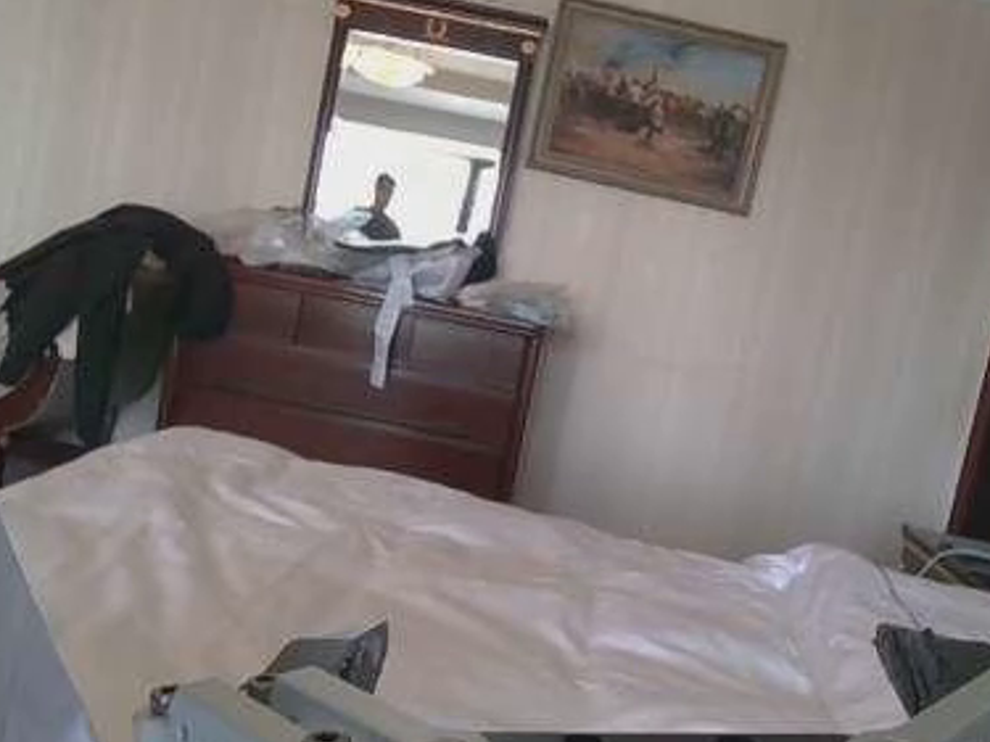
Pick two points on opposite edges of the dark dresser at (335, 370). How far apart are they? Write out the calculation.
Real size ≈ 105.7 cm
Endpoints: (204, 341), (526, 413)
Apparent size = √((526 − 204)² + (413 − 341)²) = 330 px
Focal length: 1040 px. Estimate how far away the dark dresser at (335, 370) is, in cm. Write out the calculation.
Depth = focal length × real size / apparent size = 1040 × 105.7 / 330 = 333.1 cm
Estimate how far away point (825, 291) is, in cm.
373.8
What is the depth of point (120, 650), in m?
0.898
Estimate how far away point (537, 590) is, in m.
1.355
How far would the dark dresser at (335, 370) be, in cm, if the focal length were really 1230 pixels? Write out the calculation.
Depth = focal length × real size / apparent size = 1230 × 105.7 / 330 = 394.0 cm
